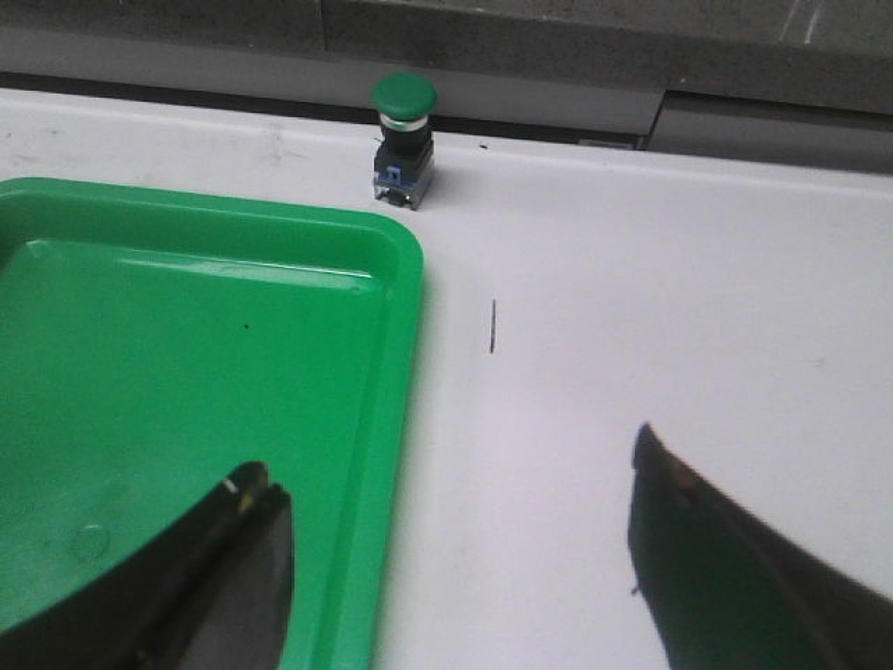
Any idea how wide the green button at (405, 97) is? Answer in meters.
0.035 m

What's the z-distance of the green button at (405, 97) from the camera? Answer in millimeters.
396 mm

